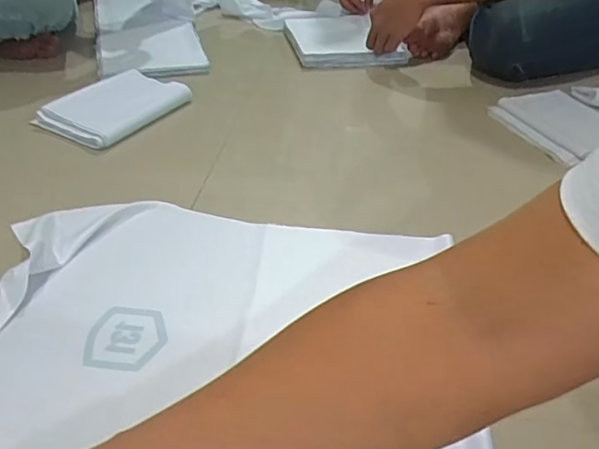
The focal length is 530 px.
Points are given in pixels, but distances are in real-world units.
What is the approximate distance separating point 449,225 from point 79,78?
674 millimetres

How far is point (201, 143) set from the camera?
0.875 m

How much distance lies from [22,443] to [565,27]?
1018mm

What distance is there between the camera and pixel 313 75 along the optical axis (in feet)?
3.337

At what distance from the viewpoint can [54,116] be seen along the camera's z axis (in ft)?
2.587

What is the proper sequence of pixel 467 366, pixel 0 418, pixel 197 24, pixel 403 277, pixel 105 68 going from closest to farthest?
pixel 467 366 < pixel 403 277 < pixel 0 418 < pixel 105 68 < pixel 197 24

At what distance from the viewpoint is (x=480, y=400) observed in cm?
25.8

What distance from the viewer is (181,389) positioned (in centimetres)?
48.2

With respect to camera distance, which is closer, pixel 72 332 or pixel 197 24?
pixel 72 332

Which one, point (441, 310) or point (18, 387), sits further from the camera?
point (18, 387)

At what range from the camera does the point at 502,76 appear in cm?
100.2

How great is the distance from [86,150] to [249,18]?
57.2cm

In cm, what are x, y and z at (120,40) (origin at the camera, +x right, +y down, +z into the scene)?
(-34.1, -35.2, 101.0)

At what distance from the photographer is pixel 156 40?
101.7 cm

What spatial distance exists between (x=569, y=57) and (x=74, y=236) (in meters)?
0.934

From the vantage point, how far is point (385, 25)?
966 millimetres

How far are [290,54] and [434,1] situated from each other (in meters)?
0.290

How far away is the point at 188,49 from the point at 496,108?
0.580 m

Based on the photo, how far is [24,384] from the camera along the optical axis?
47.3 centimetres

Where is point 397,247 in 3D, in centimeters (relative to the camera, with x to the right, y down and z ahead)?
(11.8, 2.7, 64.2)

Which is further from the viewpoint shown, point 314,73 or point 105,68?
point 314,73

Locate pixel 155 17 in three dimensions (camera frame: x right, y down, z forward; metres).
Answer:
(-0.295, -0.426, 1.086)

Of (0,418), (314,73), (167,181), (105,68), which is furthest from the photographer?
(314,73)
